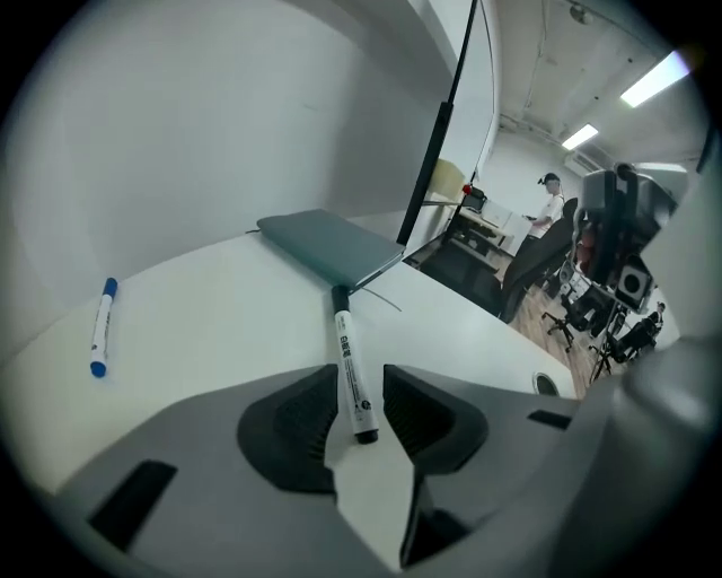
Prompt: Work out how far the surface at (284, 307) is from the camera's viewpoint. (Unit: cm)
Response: Looks like 16.9 cm.

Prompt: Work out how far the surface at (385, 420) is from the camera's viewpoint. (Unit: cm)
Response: Looks like 11.1 cm.

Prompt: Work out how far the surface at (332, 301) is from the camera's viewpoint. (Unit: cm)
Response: Looks like 19.2 cm.

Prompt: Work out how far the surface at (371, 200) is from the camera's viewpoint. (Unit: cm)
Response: Looks like 83.7 cm.

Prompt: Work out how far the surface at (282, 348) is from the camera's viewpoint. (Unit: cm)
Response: Looks like 13.5 cm.

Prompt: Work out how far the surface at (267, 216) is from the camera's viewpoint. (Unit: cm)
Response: Looks like 46.0 cm.

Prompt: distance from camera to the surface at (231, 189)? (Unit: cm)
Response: Close to 33.3 cm.

